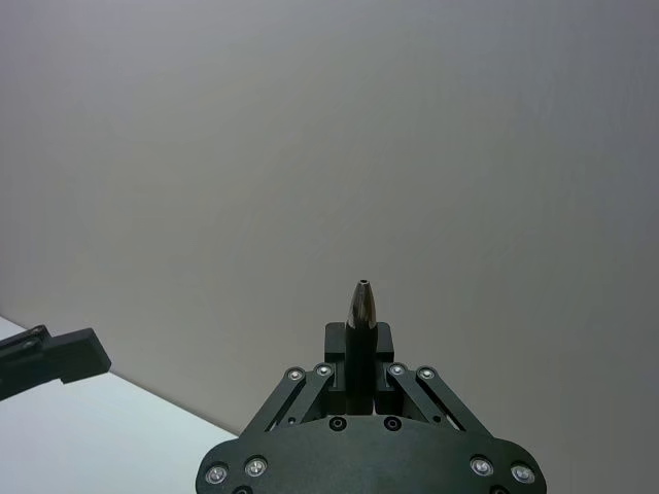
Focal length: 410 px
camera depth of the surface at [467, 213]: 30.3 cm.
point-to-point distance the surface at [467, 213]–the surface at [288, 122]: 18.0 cm.
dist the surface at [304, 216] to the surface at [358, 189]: 6.1 cm.
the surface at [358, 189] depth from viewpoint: 34.5 cm.
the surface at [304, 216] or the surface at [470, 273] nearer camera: The surface at [470, 273].
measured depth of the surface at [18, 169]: 63.5 cm.
